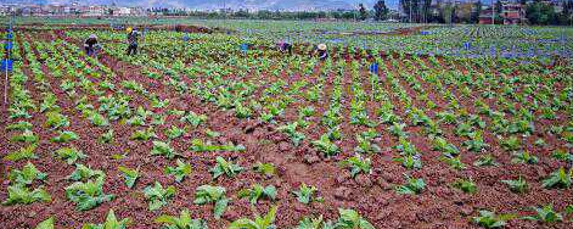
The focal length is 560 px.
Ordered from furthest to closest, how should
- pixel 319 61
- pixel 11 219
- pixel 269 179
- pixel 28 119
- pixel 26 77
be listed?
1. pixel 319 61
2. pixel 26 77
3. pixel 28 119
4. pixel 269 179
5. pixel 11 219

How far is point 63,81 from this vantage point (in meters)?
15.4

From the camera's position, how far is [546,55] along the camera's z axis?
1238 inches

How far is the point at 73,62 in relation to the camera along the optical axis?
21016mm

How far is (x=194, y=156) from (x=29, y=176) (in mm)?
2246

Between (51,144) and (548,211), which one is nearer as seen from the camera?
(548,211)

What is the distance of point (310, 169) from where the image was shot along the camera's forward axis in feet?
25.4

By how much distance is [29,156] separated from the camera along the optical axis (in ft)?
25.3

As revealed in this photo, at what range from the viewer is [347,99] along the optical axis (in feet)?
47.1

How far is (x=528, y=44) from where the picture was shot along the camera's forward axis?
42.1 metres

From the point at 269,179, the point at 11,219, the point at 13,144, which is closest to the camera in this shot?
the point at 11,219

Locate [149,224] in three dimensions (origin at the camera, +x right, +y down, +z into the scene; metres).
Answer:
(-1.38, 1.10, 5.56)

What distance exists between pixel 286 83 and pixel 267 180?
33.2 feet

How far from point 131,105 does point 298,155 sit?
5372 millimetres

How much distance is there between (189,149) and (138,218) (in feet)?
9.43

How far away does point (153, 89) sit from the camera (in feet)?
49.6

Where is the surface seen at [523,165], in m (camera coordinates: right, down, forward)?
(3.38, 0.73, 8.34)

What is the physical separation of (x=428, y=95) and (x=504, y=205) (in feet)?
30.4

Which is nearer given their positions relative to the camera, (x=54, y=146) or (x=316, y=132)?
(x=54, y=146)

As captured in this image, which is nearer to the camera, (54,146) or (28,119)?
(54,146)

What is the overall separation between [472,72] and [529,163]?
13213 millimetres

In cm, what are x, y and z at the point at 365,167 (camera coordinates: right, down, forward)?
(102, 69, 746)

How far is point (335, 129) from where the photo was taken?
964 cm
